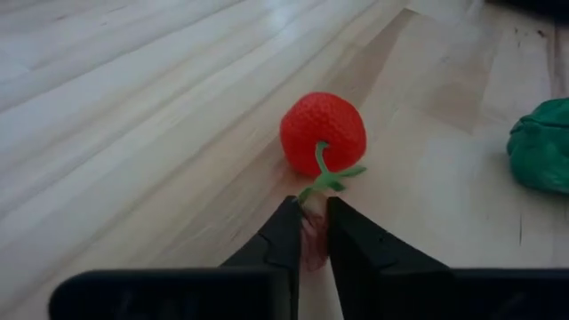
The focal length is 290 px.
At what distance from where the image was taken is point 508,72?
0.229 m

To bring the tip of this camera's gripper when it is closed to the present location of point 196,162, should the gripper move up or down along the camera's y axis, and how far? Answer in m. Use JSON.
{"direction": "up", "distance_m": 0.019}

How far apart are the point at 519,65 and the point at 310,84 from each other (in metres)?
0.190

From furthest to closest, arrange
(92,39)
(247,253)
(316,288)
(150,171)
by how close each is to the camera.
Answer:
(92,39), (150,171), (316,288), (247,253)

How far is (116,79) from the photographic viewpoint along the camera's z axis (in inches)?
6.59

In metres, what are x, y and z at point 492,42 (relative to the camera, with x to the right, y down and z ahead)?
(0.188, -0.111, 0.261)

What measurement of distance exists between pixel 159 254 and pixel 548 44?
372 mm

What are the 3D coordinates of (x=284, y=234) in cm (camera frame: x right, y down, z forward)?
(-0.1, 1.8, 7.5)

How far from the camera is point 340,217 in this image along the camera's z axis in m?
0.087

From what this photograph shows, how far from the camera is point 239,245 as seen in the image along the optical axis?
0.377 feet

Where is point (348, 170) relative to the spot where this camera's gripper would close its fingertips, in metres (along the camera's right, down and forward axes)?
(0.021, -0.015, 0.035)

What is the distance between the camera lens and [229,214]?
123 millimetres

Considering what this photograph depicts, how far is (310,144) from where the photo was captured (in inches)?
4.85

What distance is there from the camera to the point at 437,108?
0.188m

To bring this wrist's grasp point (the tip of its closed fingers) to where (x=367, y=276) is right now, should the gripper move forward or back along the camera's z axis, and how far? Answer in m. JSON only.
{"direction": "back", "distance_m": 0.046}

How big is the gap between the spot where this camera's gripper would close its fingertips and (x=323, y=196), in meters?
0.012

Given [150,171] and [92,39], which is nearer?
[150,171]

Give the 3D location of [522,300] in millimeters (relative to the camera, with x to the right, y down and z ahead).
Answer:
(30, 17, 36)

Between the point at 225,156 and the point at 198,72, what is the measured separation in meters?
0.070

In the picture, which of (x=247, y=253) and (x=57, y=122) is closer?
(x=247, y=253)

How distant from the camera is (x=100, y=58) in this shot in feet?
0.583

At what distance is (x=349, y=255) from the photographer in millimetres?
76

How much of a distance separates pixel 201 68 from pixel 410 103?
0.448ft

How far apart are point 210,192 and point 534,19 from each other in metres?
0.390

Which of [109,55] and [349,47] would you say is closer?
[109,55]

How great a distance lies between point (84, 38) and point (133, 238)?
15.4cm

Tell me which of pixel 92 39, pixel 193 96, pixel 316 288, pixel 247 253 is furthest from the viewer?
pixel 92 39
